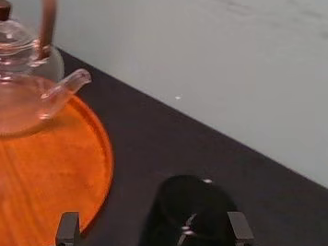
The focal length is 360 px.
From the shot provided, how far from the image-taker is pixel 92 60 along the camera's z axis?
58.1cm

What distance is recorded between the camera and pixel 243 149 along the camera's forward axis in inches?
19.00

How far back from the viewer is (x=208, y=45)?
1.584ft

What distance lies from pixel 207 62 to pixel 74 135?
0.207 metres

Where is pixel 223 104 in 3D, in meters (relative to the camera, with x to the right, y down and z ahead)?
(0.080, -0.025, 0.501)

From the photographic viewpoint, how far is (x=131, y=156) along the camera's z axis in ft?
1.325

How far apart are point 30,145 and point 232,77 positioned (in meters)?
0.269

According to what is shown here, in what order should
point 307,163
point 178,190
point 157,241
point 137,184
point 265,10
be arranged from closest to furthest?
point 157,241
point 178,190
point 137,184
point 265,10
point 307,163

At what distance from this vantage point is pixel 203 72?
1.635 feet

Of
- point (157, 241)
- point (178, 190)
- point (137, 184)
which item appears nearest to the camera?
point (157, 241)

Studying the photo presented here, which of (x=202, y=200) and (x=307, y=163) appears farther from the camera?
(x=307, y=163)

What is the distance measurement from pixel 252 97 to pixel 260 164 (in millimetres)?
87

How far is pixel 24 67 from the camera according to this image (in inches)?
13.51

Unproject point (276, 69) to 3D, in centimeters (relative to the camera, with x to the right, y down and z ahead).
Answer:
(13.7, -6.6, 45.4)

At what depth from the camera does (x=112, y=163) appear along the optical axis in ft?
1.259

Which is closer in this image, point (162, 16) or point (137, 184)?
point (137, 184)

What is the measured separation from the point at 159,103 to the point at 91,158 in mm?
178

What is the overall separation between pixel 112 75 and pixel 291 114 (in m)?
0.267

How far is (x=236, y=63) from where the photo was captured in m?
0.474

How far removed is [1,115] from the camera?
1.127 ft

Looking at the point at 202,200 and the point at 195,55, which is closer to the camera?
the point at 202,200

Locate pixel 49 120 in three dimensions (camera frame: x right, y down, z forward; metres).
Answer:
(-0.131, -0.002, 0.408)

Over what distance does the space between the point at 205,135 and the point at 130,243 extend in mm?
215
